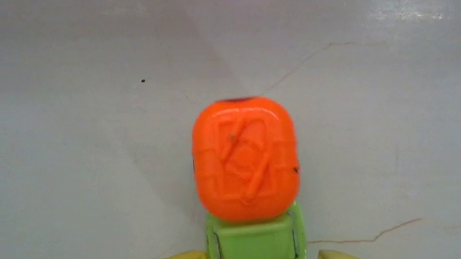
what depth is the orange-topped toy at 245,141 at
2.9 inches
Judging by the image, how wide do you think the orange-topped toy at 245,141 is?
1.0 inches
